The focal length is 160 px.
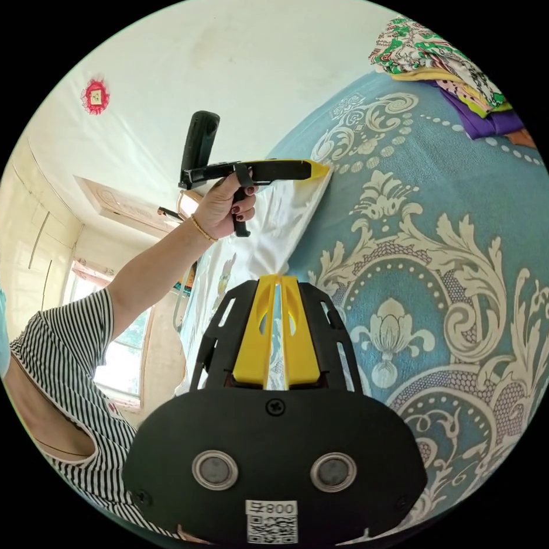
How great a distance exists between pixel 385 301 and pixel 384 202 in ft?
0.34

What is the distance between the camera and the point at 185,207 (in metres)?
1.20

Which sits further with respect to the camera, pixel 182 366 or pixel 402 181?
pixel 182 366

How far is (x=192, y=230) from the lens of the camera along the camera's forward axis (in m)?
0.25

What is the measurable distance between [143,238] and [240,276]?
309.7 cm

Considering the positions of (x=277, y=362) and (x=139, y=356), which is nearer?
(x=277, y=362)

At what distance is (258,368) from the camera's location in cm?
6.1

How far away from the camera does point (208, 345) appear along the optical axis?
0.227 ft

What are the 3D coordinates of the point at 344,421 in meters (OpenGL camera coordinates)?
(0.023, -0.047, -0.037)

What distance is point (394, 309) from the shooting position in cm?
10.6

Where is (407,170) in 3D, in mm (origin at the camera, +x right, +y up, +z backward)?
(142, 114, -121)

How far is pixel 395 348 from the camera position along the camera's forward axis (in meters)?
0.09

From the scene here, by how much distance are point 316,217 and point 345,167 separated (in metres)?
0.10

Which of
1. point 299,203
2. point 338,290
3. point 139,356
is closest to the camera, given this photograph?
point 338,290

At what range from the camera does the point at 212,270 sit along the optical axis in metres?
0.81

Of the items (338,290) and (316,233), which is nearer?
(338,290)

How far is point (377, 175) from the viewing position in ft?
0.51

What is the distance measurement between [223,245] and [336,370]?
76.9cm

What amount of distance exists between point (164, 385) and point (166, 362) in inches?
25.39

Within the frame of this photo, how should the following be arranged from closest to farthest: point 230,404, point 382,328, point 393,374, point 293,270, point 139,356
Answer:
point 230,404
point 393,374
point 382,328
point 293,270
point 139,356

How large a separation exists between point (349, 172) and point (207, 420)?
0.938 feet

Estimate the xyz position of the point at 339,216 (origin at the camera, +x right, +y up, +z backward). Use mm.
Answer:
(82, 74, -192)

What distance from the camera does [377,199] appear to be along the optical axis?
0.15 metres
